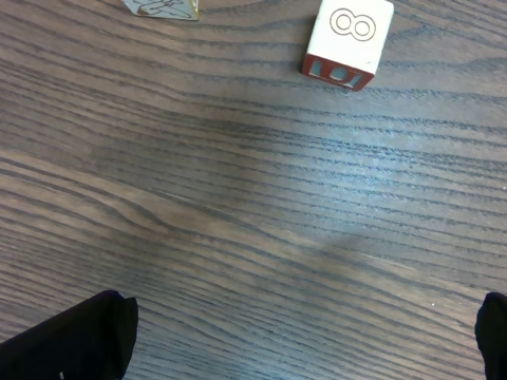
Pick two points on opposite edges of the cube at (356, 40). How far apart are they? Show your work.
Physical size ≈ 2.9 cm
Edge pixels: (314, 28), (382, 49)
Apparent size = sqrt((382 - 314)^2 + (49 - 28)^2) = 71 px
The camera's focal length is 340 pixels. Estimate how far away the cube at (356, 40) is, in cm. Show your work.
Distance from the camera = focal length * physical size / apparent size = 340 * 2.9 / 71 = 13.9 cm
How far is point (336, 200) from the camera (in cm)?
17.4
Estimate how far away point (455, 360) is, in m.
0.179
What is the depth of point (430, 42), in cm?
17.4
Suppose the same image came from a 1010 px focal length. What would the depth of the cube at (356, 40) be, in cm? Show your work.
Distance from the camera = focal length * physical size / apparent size = 1010 * 2.9 / 71 = 41.3 cm
